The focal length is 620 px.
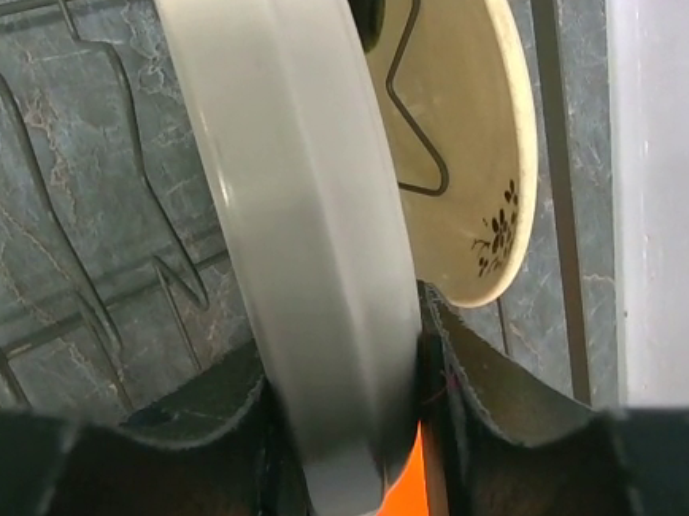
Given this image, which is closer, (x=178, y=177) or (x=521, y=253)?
(x=521, y=253)

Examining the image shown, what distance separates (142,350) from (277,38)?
0.21 meters

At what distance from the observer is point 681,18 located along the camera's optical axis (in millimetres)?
357

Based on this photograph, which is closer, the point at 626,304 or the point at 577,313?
the point at 577,313

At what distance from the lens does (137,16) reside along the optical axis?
0.764ft

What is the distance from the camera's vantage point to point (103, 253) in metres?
0.25

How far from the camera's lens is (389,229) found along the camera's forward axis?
0.320 feet

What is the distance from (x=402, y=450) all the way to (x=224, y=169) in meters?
0.06

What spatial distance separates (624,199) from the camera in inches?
16.96

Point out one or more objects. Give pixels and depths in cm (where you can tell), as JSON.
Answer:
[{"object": "cream bowl", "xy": [459, 69]}, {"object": "round pale plate", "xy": [281, 148], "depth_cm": 8.4}]

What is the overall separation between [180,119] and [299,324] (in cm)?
18.5

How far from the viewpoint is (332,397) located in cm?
9.6

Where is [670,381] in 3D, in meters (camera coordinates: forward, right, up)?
(0.486, 0.259, -0.098)

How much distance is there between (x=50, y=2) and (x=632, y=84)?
1.143 ft

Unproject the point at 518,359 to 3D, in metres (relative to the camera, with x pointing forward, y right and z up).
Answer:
(0.410, 0.115, -0.067)

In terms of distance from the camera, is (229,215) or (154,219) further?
(154,219)

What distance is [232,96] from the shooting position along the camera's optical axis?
82 mm

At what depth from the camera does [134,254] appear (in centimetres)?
25.8
